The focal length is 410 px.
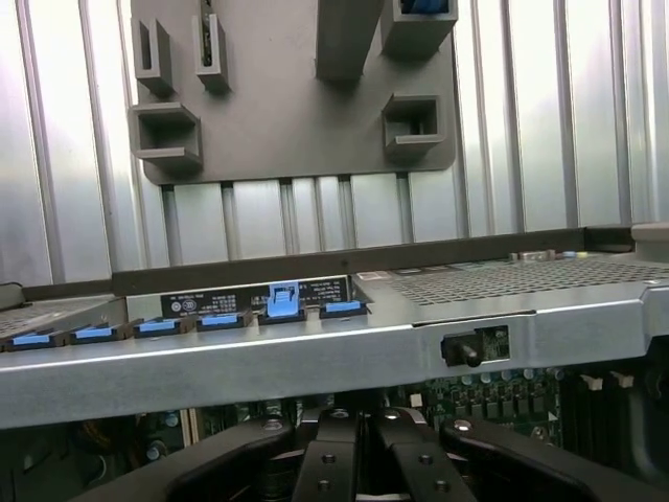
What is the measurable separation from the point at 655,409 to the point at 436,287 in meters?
0.197

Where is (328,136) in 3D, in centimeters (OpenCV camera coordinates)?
(-0.3, -8.0, 27.5)

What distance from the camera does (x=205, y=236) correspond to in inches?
10.94

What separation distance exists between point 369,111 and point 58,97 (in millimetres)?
207

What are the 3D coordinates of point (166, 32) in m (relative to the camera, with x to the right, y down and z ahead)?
(-0.106, -0.142, 0.260)

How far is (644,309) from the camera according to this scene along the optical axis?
0.391 feet

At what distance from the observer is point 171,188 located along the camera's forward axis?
277 millimetres

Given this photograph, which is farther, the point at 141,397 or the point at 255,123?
the point at 255,123

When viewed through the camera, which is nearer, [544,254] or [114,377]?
[114,377]

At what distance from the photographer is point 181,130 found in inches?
10.16

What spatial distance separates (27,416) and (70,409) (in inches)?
0.46

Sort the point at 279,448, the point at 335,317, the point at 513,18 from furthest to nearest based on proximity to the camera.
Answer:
the point at 513,18 → the point at 335,317 → the point at 279,448

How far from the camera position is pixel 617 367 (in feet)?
0.872

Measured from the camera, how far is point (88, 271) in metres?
0.275

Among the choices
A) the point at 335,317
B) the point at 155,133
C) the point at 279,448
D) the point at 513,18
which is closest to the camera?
the point at 279,448

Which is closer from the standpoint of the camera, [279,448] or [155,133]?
[279,448]

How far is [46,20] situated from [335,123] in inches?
7.91

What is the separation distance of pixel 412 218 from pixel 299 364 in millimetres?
189

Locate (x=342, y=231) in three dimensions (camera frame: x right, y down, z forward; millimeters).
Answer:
(6, -17, 282)

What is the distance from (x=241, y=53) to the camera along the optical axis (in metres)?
0.269

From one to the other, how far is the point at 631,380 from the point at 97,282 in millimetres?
349

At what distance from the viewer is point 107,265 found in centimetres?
27.5

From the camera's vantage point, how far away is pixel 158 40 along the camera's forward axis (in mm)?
245
